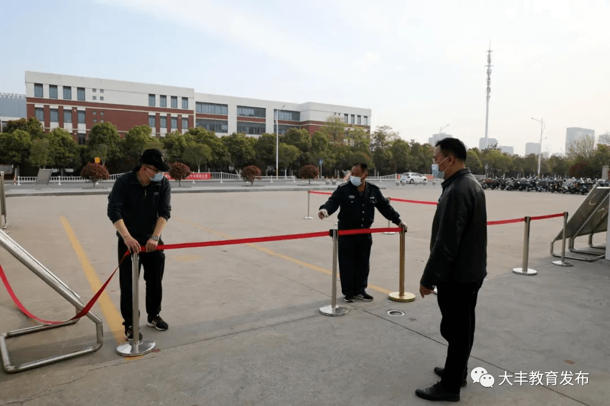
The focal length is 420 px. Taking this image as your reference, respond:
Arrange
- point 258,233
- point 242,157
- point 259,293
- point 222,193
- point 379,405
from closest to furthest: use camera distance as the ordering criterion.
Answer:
point 379,405 < point 259,293 < point 258,233 < point 222,193 < point 242,157

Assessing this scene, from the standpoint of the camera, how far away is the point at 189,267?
704 cm

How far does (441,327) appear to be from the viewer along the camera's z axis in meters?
3.18

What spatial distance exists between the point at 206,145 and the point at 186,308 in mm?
48852

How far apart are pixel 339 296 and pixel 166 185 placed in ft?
8.86

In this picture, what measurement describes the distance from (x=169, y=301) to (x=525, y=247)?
5471 mm

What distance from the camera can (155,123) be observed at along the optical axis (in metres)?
71.6

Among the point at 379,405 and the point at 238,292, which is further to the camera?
the point at 238,292

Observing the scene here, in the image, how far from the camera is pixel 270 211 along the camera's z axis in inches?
625

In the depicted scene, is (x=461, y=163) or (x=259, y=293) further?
(x=259, y=293)

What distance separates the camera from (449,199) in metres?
2.92

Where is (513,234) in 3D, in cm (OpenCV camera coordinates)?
(540, 83, 1085)

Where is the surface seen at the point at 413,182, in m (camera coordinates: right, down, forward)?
(13.39, -2.47, 51.66)

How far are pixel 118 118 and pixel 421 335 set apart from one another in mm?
72777

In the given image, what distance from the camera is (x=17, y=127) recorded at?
163ft

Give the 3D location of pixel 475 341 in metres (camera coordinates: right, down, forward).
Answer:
(1.67, 1.37, 4.12)

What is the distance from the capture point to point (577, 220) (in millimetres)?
8055

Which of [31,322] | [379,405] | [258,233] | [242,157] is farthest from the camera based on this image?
[242,157]

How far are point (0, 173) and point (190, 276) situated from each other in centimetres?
792

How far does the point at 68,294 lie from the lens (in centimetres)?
379

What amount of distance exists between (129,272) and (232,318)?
129 centimetres

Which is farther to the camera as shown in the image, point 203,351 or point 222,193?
point 222,193

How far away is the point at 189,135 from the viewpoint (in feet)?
176
